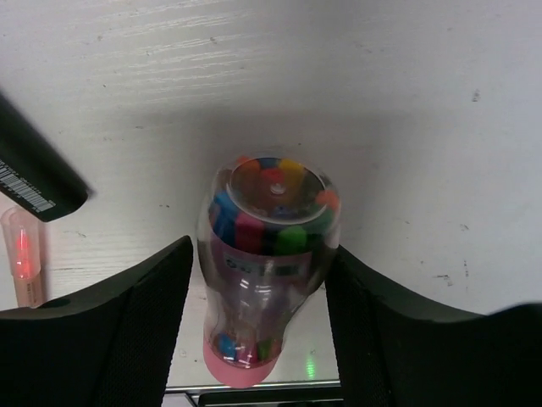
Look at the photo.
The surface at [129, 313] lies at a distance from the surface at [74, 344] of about 0.9 inches.
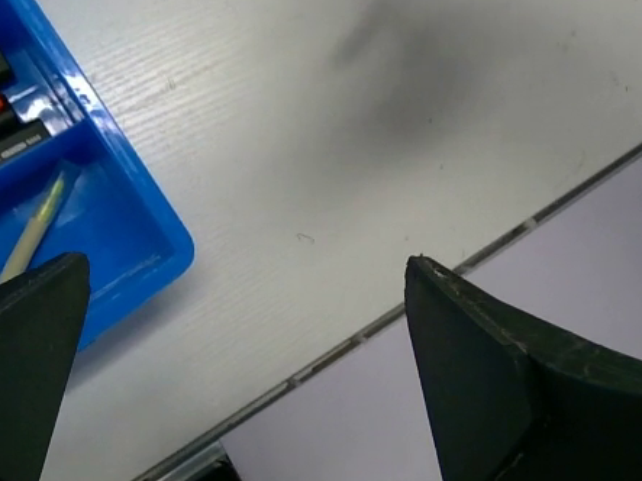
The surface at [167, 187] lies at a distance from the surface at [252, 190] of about 2.2 inches.
